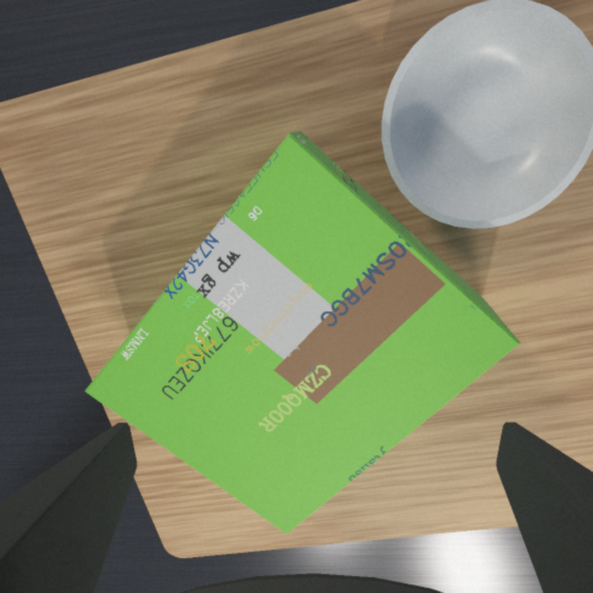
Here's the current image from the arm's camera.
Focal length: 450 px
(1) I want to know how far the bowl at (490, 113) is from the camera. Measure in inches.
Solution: About 6.9 inches
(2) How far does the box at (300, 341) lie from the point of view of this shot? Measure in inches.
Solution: About 6.7 inches
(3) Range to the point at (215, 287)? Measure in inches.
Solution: About 6.5 inches
